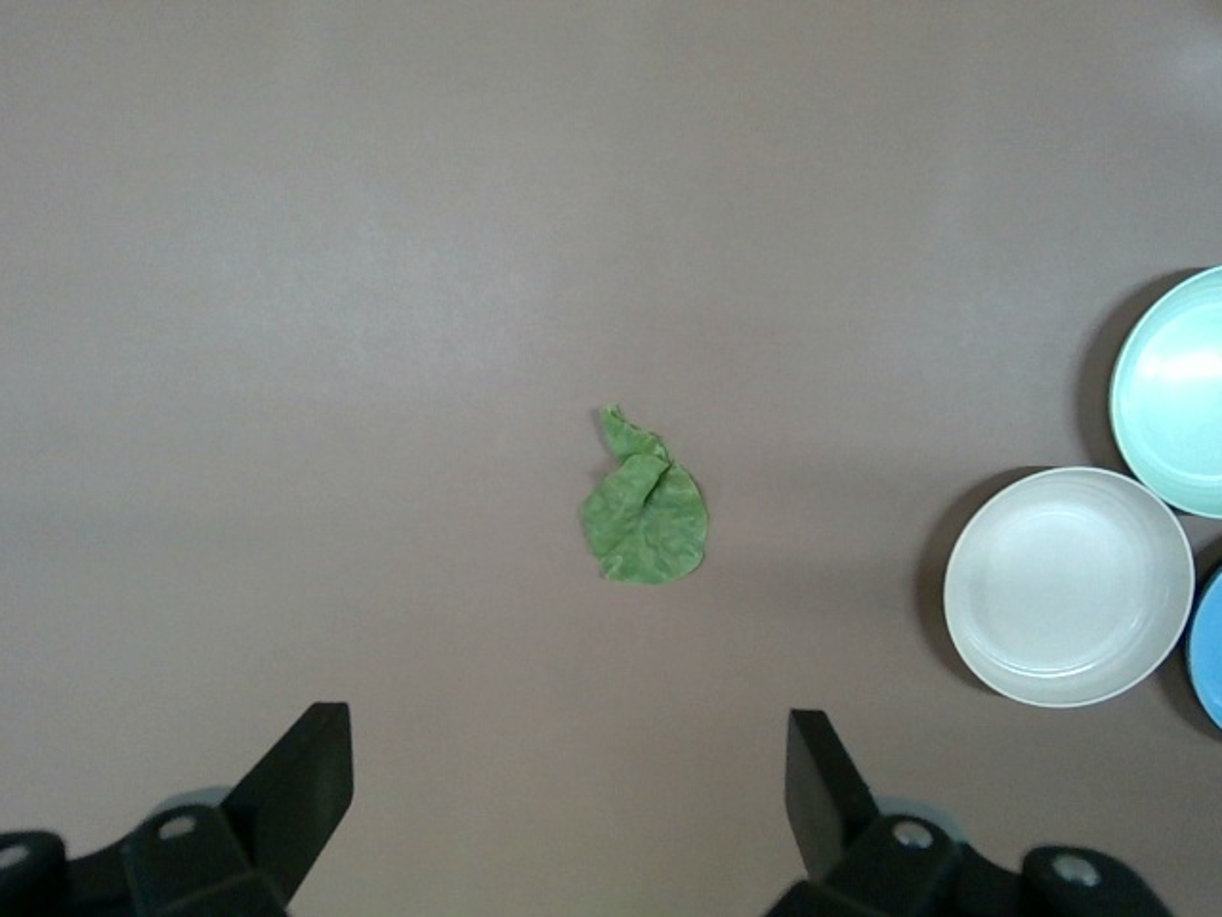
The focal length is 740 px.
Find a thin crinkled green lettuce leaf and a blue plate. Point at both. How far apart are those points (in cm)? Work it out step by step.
Thin crinkled green lettuce leaf: pixel (642, 516), depth ≈ 60.6 cm
Blue plate: pixel (1169, 367), depth ≈ 57.9 cm
Offset across the image ≈ 43.2 cm
Depth offset = 60.6 − 57.9 = 2.7 cm
Distance = √(offset across the image² + depth offset²) = √(43.2² + 2.7²) = 43.3 cm
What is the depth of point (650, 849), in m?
0.649
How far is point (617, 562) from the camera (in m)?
0.614
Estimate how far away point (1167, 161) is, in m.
0.568
